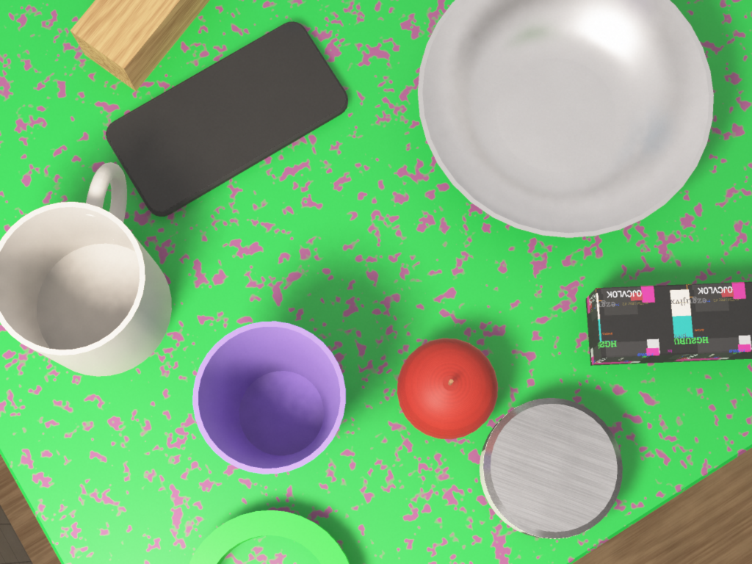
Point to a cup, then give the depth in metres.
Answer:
(269, 397), 0.797 metres

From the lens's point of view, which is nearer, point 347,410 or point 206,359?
point 206,359

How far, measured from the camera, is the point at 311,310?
81.2cm

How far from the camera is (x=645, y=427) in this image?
0.799 meters

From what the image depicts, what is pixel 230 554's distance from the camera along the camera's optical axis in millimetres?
782

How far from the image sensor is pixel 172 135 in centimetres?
82.7

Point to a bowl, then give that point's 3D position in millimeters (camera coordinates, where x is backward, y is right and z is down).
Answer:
[565,109], at (-836, 127, -115)

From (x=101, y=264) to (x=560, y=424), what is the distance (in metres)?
0.311

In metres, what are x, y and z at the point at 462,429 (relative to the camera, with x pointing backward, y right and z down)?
(-0.755, 0.052, 0.089)

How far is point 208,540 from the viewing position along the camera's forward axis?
2.494 ft

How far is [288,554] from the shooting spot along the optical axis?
0.782 m

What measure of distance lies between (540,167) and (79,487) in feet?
1.187

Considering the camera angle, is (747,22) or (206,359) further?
(747,22)

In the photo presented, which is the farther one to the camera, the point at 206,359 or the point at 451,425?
the point at 451,425

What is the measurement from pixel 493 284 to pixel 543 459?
12.3 cm

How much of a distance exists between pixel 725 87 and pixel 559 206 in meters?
0.147

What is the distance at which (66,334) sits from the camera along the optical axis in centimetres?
80.5

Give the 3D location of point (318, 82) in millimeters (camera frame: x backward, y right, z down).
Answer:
(-834, -38, -133)

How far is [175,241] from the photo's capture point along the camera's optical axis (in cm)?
82.1
